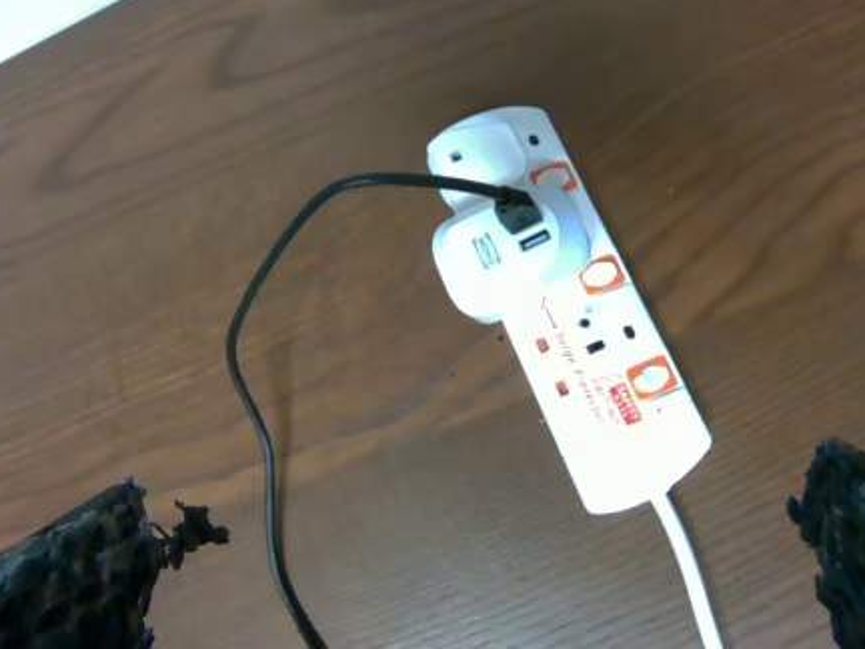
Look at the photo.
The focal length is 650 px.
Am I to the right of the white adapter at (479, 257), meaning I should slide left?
No
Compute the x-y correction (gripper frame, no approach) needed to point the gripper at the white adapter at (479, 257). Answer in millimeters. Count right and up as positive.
(11, -41)
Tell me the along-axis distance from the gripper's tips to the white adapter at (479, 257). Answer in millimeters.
204
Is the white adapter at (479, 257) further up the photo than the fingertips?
Yes
